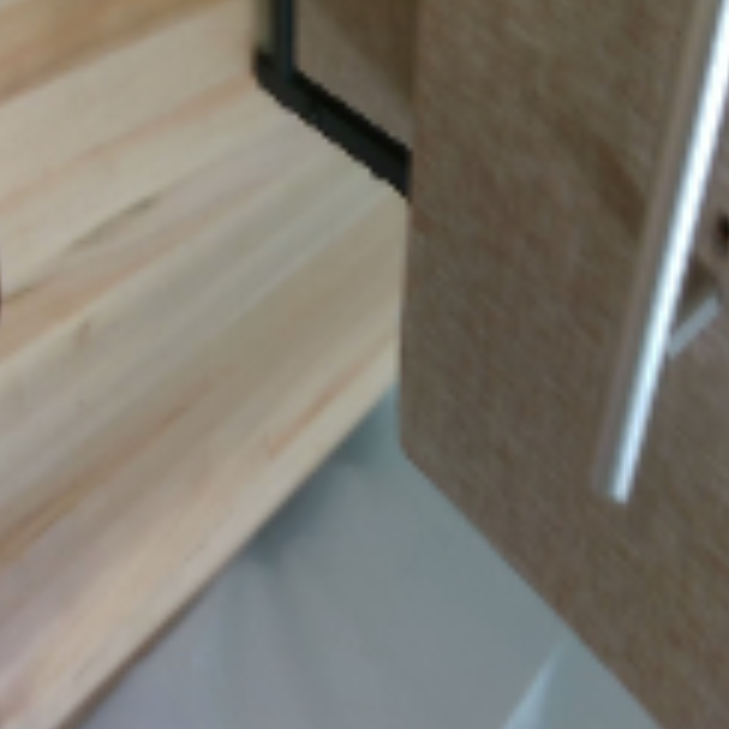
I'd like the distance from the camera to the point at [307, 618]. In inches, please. 25 inches
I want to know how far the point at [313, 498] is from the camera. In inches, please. 28 inches
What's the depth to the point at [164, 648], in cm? 63 centimeters
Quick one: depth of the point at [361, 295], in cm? 69 centimeters
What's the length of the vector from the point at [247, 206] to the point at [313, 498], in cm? 25 centimeters
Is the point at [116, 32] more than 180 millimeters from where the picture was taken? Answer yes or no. yes
